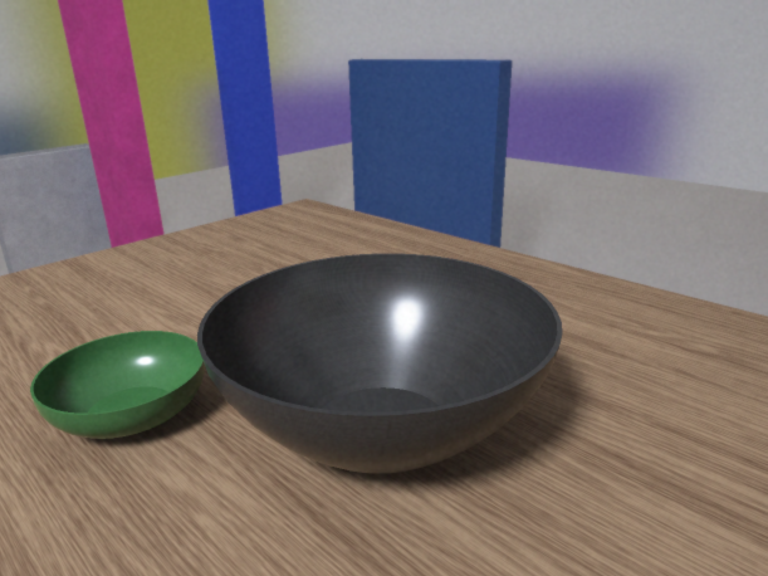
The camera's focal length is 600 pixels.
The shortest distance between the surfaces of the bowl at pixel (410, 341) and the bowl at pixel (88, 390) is 24 mm.
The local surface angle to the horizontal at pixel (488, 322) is 59 degrees.
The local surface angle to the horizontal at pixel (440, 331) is 50 degrees.
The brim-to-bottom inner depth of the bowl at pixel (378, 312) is 61 mm.
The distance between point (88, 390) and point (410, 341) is 176 mm.
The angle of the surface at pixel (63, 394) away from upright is 42 degrees.
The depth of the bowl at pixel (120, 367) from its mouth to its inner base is 25 mm.
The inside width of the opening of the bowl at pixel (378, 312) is 154 mm.
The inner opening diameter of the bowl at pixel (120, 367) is 79 mm.
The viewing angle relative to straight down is 67 degrees.
